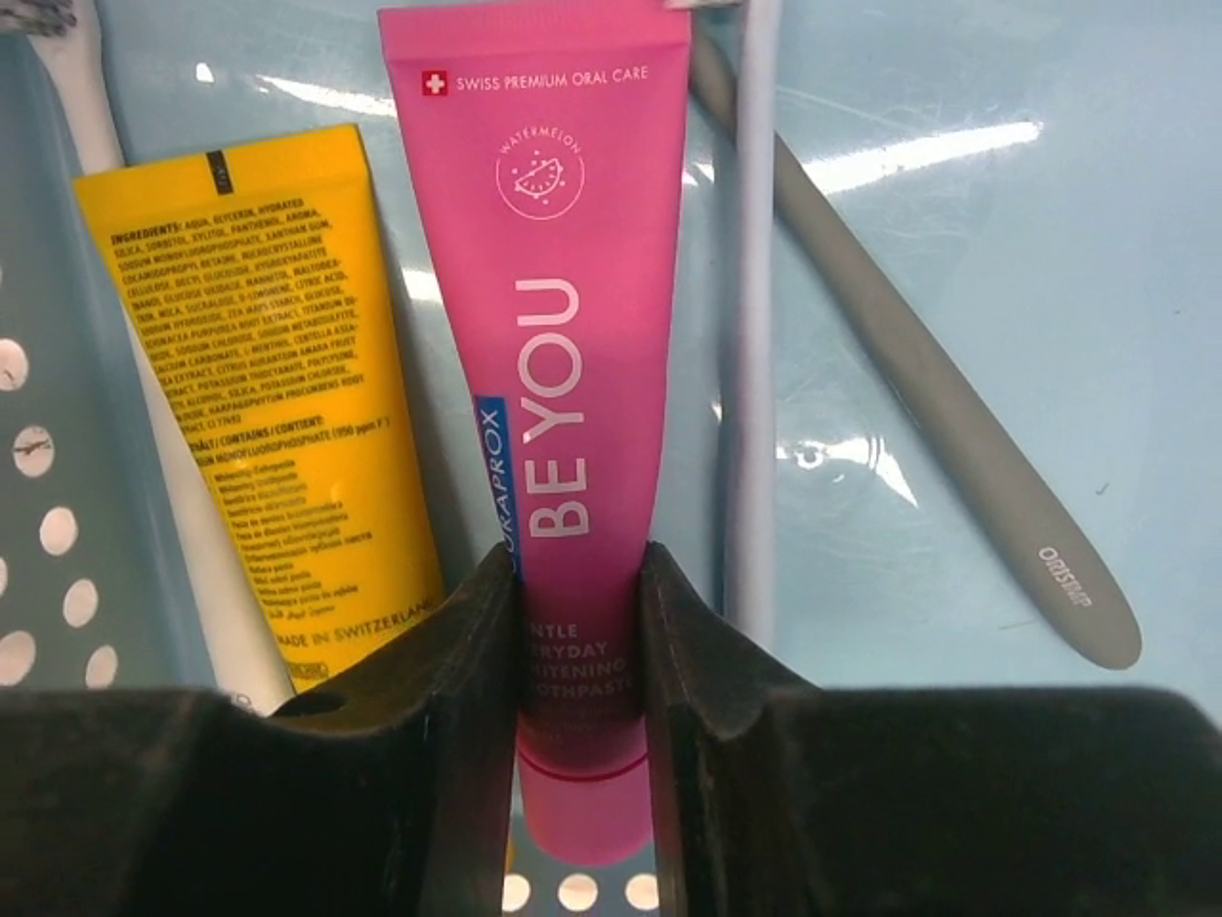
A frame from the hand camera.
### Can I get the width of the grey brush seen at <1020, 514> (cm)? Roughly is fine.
1 cm.

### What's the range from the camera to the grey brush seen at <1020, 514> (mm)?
142 mm.

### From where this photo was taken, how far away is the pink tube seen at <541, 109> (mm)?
110 mm.

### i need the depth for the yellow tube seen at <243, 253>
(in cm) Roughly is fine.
12 cm.

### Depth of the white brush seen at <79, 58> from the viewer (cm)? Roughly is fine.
11 cm.

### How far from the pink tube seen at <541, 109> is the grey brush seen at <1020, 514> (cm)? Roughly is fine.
11 cm.

